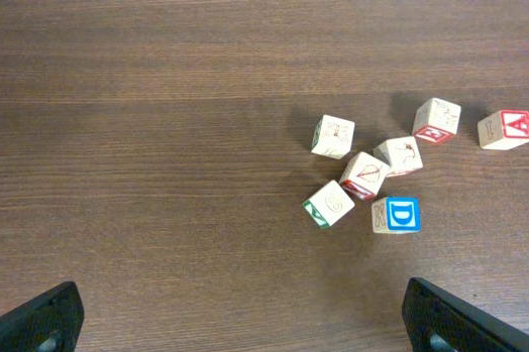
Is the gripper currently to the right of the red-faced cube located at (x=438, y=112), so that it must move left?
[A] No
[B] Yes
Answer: [A] No
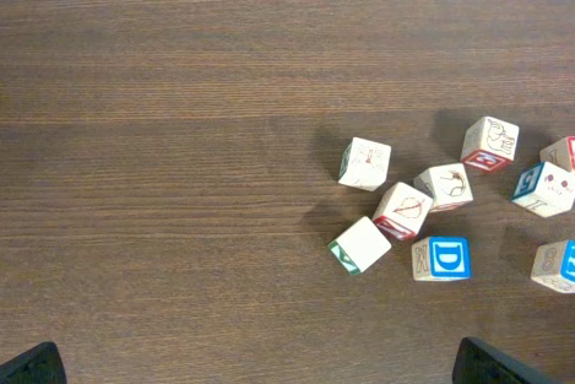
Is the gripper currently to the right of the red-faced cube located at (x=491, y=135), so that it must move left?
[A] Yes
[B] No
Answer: [B] No
